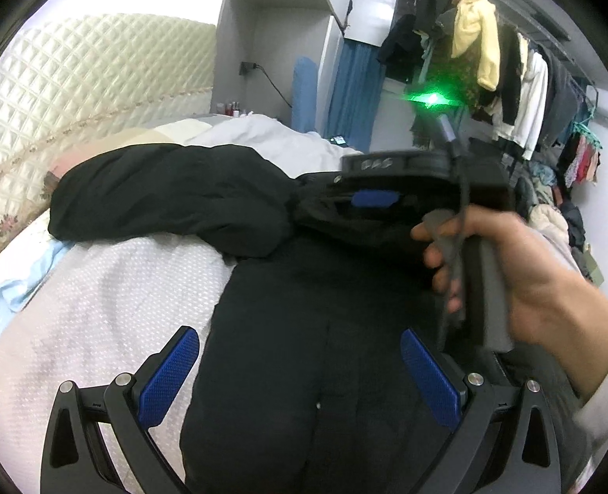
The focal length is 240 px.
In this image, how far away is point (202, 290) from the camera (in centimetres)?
22.3

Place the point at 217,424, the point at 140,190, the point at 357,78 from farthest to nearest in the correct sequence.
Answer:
the point at 357,78
the point at 140,190
the point at 217,424

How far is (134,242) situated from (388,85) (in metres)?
2.210

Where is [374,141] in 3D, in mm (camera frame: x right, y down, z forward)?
(654, -984, 2031)

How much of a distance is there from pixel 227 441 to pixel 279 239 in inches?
8.78

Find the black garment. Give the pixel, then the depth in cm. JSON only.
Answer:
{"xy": [266, 347], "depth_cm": 16.4}

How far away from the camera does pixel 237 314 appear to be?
185 mm

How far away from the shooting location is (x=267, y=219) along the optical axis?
0.284 metres

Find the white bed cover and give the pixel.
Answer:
(90, 300)

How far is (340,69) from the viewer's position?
1.612m

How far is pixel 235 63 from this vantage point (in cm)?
99.4

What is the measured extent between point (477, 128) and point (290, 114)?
5.784 ft

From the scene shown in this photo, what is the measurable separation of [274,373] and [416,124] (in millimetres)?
1534

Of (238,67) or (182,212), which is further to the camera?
(238,67)

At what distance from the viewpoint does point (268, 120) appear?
73.6 cm

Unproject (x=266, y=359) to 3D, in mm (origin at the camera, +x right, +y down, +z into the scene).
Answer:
(-26, 78, 154)

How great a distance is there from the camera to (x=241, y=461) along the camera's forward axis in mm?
92

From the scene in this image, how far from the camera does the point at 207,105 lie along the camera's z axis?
0.897m

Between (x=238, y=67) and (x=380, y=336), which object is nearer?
(x=380, y=336)
